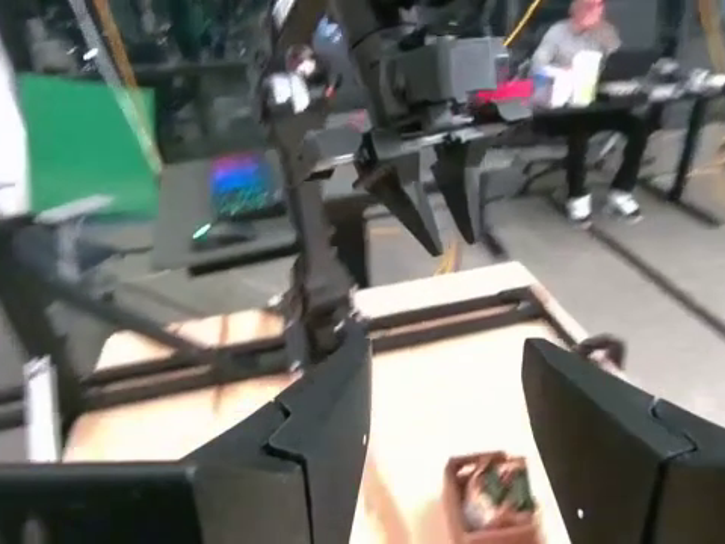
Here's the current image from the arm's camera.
(1) please estimate depth for the spot at (x=399, y=331)
(Unit: centimetres)
Solution: 81 centimeters
(2) Let me know the depth of the spot at (x=221, y=126). (Unit: centimetres)
Solution: 374 centimeters
(3) Order the spot at (x=506, y=306) and the spot at (x=198, y=94) by distance to the camera: which is closest?
Solution: the spot at (x=506, y=306)
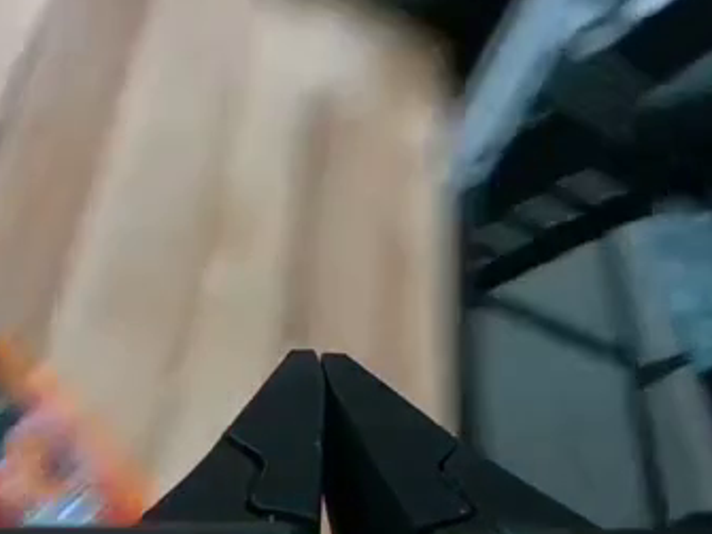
(4) please estimate depth for the spot at (x=591, y=449)
(Unit: centimetres)
Solution: 183 centimeters
(5) Let me know the depth of the spot at (x=126, y=243). (Unit: centimetres)
Solution: 26 centimeters
(6) Order the spot at (x=441, y=501) and the spot at (x=194, y=260) by distance to the camera: which is closest?
Solution: the spot at (x=441, y=501)
